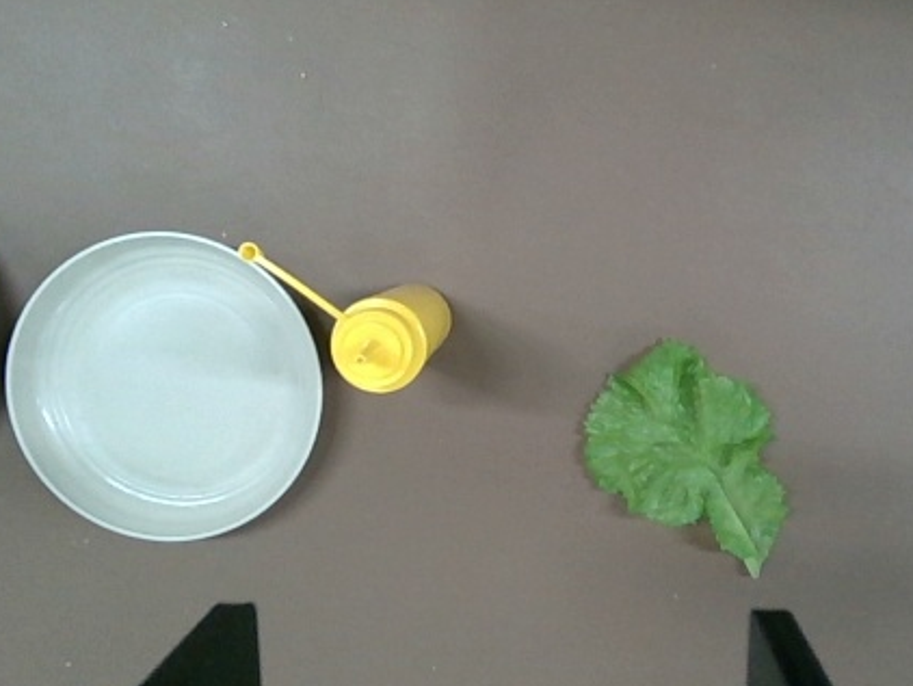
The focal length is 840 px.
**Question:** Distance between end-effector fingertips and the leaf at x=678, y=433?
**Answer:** About 40 cm from the leaf at x=678, y=433.

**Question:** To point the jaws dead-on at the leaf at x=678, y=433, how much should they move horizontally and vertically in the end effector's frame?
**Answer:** It's 9 cm to the right and 6 cm down in the gripper's frame.

